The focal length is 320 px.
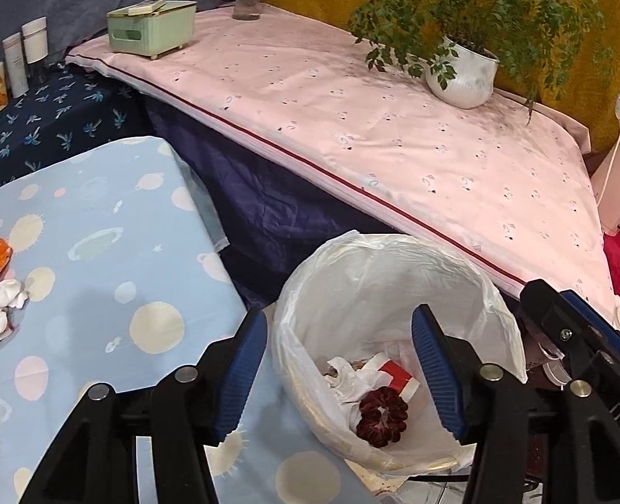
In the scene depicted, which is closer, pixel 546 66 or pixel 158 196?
pixel 158 196

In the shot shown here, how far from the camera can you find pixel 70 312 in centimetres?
24.7

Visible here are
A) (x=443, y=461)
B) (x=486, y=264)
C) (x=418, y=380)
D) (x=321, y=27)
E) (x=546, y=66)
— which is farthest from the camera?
(x=321, y=27)

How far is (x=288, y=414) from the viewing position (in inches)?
9.11

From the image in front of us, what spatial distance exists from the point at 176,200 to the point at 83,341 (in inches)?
7.76

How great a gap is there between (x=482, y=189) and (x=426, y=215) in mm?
135

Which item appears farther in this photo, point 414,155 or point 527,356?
point 527,356

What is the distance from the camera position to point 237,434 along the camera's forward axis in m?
0.22

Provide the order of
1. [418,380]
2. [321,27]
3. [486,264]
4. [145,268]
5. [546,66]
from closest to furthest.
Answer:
[145,268]
[486,264]
[418,380]
[546,66]
[321,27]

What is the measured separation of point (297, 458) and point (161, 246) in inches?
9.51

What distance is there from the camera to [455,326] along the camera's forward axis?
1.193ft

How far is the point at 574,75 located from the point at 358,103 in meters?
0.62

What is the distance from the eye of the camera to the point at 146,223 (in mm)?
328

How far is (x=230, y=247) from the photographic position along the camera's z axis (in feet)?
2.98

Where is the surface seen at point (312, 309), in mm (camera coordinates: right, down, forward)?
(3, 60, 334)

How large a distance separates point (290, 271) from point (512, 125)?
2.220 feet

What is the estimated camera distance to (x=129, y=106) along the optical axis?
0.65 m

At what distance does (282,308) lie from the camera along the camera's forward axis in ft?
0.87

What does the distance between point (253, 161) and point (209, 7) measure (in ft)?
2.59

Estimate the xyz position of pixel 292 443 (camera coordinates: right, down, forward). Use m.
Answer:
(-0.017, 0.149, 0.217)

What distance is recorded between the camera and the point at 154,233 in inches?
12.65

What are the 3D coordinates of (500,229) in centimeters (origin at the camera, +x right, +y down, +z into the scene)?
(24.2, -2.5, 35.5)
